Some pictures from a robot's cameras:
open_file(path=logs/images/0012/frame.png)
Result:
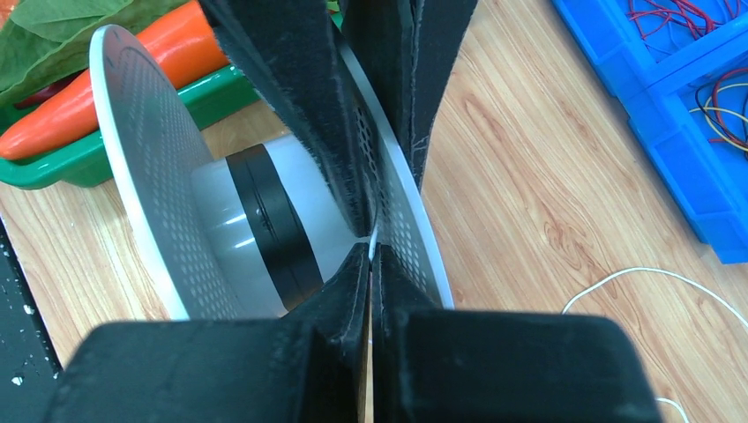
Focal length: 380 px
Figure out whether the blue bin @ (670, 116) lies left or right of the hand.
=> right
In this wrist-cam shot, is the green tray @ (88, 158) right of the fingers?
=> no
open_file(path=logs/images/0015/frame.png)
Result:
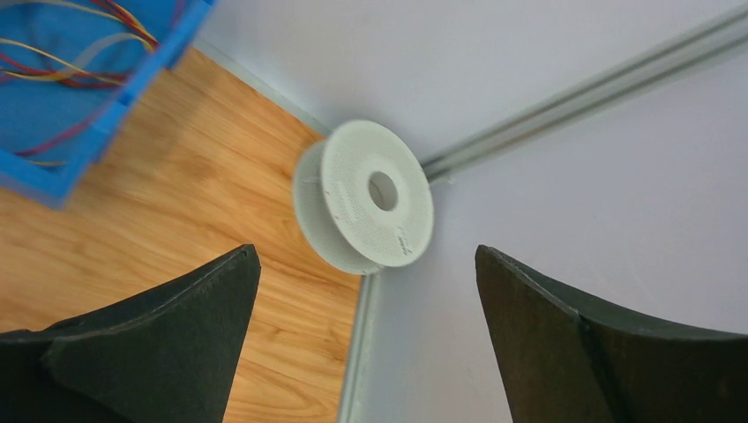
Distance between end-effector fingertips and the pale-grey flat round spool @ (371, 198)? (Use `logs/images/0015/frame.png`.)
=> 33.3 centimetres
